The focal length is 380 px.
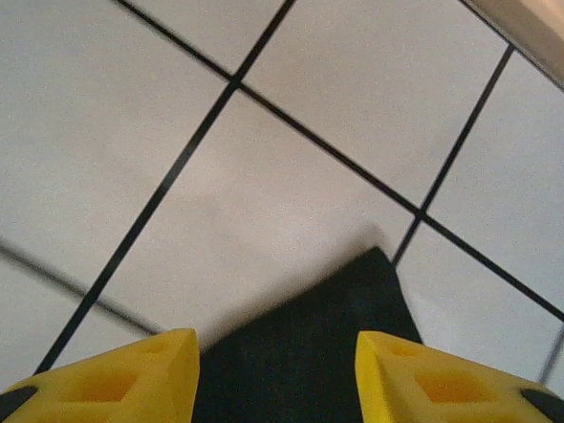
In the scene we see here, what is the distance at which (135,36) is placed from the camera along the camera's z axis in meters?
0.143

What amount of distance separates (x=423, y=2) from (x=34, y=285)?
7.95 inches

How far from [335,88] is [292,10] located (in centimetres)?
3.7

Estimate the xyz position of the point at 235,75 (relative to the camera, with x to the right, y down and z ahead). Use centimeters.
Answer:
(-1.9, -5.5, 15.2)

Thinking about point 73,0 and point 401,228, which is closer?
point 73,0

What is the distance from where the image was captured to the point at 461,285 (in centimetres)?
17.7

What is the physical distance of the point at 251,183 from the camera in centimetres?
15.3

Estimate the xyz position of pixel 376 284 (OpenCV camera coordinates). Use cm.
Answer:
(4.0, 3.1, 16.1)

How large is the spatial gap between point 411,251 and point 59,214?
0.473ft

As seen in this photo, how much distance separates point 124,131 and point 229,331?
0.286ft

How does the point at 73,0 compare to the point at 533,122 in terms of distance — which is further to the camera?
the point at 533,122

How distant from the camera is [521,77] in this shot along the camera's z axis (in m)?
0.188

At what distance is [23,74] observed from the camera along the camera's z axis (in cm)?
13.3

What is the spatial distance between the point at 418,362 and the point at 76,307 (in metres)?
0.119

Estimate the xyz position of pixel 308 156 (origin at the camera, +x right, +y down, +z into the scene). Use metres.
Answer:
(0.011, -0.023, 0.159)

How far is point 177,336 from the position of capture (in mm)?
84

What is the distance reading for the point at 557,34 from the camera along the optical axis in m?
0.187

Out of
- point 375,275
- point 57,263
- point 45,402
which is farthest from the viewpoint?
point 375,275

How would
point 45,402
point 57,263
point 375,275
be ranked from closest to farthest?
point 45,402 → point 57,263 → point 375,275

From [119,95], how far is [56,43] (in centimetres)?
2.8

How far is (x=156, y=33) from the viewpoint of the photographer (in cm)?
14.5

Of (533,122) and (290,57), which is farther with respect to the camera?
(533,122)

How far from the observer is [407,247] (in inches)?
6.69
